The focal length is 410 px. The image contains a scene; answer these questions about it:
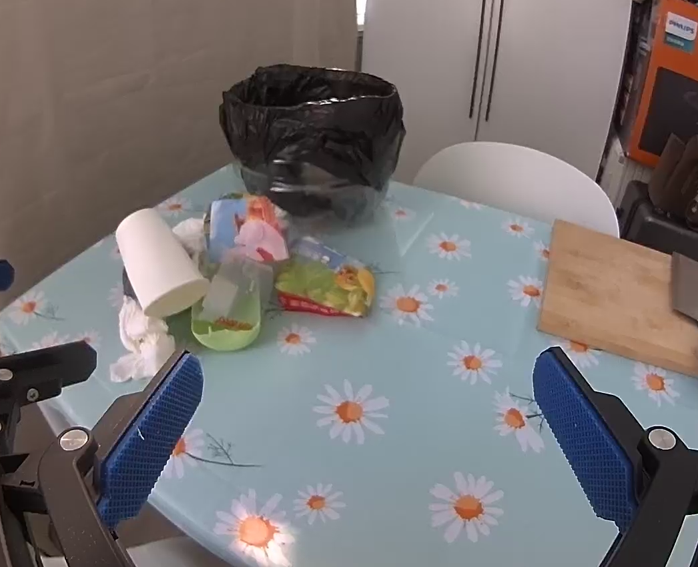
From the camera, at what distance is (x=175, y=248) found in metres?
0.35

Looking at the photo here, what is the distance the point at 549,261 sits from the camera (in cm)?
50.4

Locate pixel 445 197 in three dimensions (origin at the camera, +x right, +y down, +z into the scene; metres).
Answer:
(0.162, -0.143, 0.668)

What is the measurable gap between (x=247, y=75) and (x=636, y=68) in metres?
1.22

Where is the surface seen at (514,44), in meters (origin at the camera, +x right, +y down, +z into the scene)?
(0.586, -0.830, 1.181)

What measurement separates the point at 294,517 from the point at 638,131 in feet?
4.17

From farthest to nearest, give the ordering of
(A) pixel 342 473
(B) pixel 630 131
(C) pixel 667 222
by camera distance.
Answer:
(B) pixel 630 131
(C) pixel 667 222
(A) pixel 342 473

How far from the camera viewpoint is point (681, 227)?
820mm

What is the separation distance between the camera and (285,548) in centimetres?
25.4

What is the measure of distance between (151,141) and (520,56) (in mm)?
1224

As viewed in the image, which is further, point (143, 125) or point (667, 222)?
point (667, 222)

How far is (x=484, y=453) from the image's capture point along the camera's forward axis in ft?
1.04

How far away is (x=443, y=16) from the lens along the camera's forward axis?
4.045ft

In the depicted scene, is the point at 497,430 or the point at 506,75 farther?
the point at 506,75

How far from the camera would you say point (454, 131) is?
1.49 meters

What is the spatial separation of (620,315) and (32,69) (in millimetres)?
962

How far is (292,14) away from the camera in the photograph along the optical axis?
3.351 feet

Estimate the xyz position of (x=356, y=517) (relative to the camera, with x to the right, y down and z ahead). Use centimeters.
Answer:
(0.4, 17.9, 27.6)

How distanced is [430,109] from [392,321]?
1.29m

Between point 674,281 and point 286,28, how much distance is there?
45.20 inches

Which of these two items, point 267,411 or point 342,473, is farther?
point 267,411

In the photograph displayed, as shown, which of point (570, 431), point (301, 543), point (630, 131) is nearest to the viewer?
point (570, 431)

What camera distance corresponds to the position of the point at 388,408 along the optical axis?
357mm
